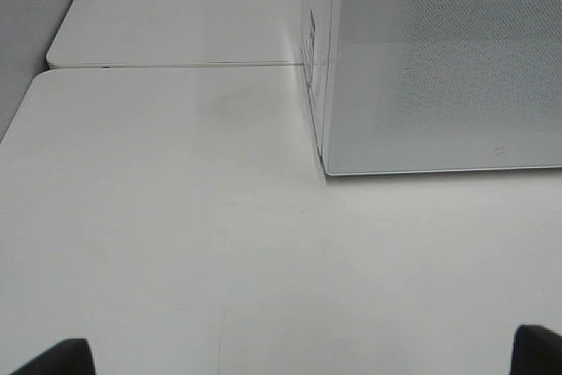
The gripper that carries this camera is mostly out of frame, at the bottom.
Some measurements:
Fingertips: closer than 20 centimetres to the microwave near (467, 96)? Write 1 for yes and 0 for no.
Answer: 0
